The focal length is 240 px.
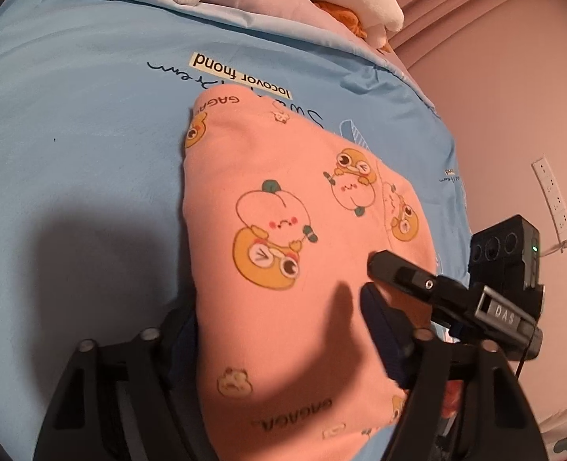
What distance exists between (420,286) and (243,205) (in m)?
0.106

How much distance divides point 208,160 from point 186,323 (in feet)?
0.236

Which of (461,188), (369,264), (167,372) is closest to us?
(167,372)

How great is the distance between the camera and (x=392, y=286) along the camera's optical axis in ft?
0.444

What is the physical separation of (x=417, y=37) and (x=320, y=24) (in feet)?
3.989

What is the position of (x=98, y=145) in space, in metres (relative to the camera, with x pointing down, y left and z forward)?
(-0.043, 0.095, 0.093)

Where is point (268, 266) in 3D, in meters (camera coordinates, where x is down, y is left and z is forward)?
(0.014, 0.006, 0.098)

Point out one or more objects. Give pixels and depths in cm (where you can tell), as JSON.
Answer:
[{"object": "socket strip", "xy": [553, 202]}, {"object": "blue bedsheet", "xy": [77, 154]}, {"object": "folded pink garment", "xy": [291, 265], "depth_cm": 10.5}]

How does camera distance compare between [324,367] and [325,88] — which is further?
[325,88]

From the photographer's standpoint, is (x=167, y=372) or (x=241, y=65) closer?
(x=167, y=372)

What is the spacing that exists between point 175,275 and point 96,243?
0.040 m

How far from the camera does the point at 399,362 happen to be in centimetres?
6.8

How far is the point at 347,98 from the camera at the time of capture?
29.4cm

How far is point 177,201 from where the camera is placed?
11.4 cm

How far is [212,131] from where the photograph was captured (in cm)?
11.2

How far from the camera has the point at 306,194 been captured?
4.91 inches

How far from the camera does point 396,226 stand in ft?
0.552

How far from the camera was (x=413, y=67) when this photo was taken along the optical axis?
1050mm
